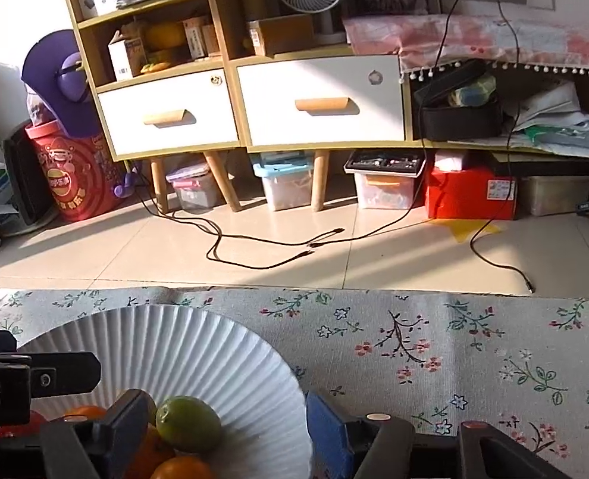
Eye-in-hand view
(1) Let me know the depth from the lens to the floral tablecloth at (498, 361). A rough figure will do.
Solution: Approx. 232 mm
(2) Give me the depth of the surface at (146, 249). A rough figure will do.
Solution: Approx. 1061 mm
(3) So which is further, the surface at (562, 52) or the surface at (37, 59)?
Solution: The surface at (37, 59)
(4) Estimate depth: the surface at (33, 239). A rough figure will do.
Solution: Approx. 1220 mm
